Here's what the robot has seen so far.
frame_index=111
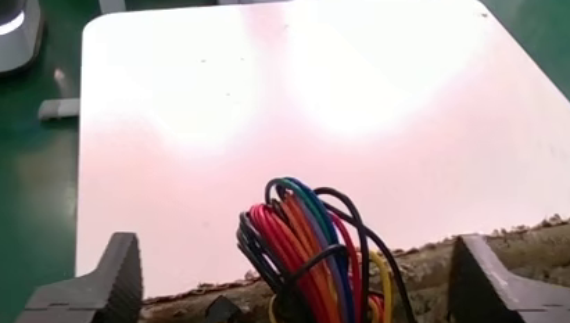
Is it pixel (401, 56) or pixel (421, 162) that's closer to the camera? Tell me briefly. Pixel (421, 162) sits closer.
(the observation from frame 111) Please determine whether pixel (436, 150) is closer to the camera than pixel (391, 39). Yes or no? yes
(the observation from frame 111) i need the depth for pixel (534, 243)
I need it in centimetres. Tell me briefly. Roughly 21.0 centimetres from the viewpoint.
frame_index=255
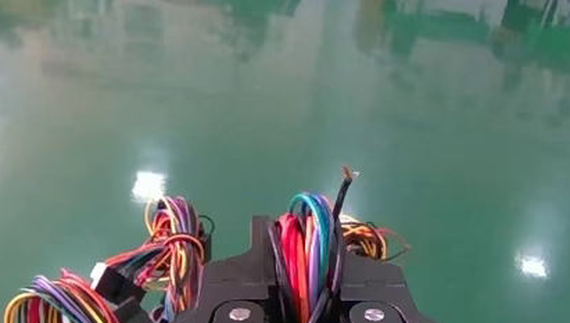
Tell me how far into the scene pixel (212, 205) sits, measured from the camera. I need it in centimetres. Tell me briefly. Its depth is about 221.3 centimetres.
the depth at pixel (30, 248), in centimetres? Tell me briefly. 186.6 centimetres.
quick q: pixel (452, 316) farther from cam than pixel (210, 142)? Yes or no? no
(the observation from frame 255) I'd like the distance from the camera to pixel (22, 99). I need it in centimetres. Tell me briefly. 270.0 centimetres from the camera.
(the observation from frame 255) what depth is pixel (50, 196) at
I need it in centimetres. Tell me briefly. Roughly 212.2 centimetres.
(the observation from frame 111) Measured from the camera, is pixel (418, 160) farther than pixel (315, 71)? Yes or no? no
